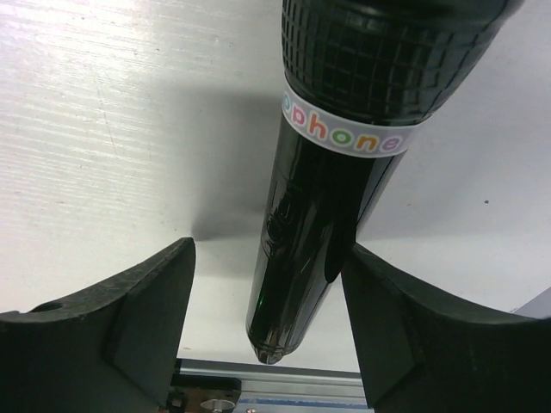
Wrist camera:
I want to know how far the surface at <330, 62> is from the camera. approximately 6.0 centimetres
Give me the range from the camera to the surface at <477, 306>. approximately 7.6 centimetres
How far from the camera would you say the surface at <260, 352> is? approximately 16.8 centimetres
